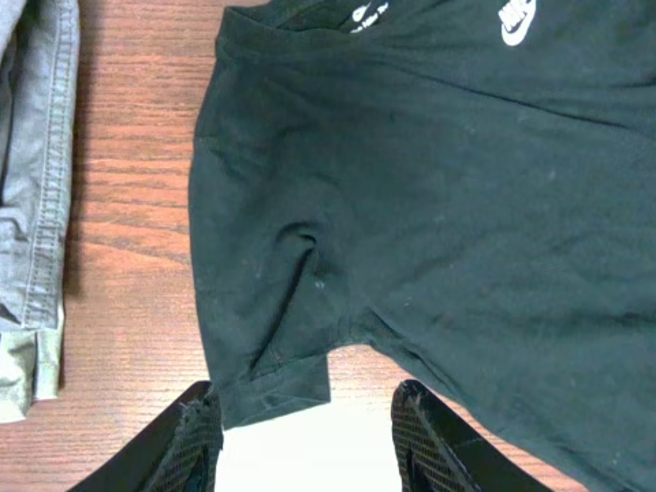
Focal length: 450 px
depth of pixel (338,376)
No need to be exact. It's about 28cm away.
Measure pixel (338,376) to pixel (360,417), straight line. No need to be exact. About 3cm, straight-line.
how about pixel (291,284), is it farther than 15cm from the camera Yes.
If I'm looking through this camera, how far away is pixel (253,274)? No need to be exact. Estimated at 28cm.
how far away is pixel (573,334) from the camera in this shot
No need to be exact. Around 30cm.
Depth of pixel (360,417) from the viewer? No need to be exact. Pixel (360,417) sits about 28cm away.
